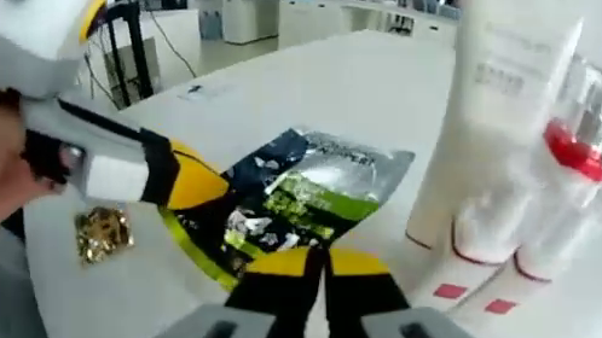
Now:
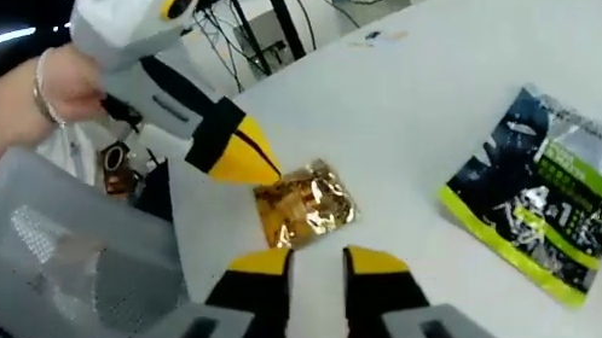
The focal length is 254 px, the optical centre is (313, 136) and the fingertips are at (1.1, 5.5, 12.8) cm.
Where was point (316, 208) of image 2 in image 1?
[108, 235]
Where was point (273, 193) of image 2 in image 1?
[86, 221]
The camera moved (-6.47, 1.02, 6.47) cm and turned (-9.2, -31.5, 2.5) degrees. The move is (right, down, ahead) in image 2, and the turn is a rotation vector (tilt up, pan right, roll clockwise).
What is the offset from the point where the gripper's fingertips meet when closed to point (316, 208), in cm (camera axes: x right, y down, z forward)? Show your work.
In image 1: (108, 235)
Lens distortion: too large to triangulate
Depth by eye ≈ 16.2 cm
Right of the camera = (x − centre x) × depth / focal length = (316 − 313) × 16.2 / 254 = 0.2 cm
Down from the camera = (y − centre y) × depth / focal length = (208 − 136) × 16.2 / 254 = 4.6 cm
Offset = (right, down, depth) − fingertips = (0.2, 4.6, 16.2) − (1.1, 5.5, 12.8) = (-0.9, -0.9, 3.4) cm
Between the fingers? no
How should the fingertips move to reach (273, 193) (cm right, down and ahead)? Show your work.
In image 1: (86, 221)
Lens distortion: too large to triangulate
Depth by eye ≈ 18.3 cm
Right of the camera = (x − centre x) × depth / focal length = (273 − 313) × 18.3 / 254 = -2.9 cm
Down from the camera = (y − centre y) × depth / focal length = (193 − 136) × 18.3 / 254 = 4.1 cm
Offset = (right, down, depth) − fingertips = (-2.9, 4.1, 18.3) − (1.1, 5.5, 12.8) = (-4.0, -1.4, 5.5) cm
Between the fingers? no
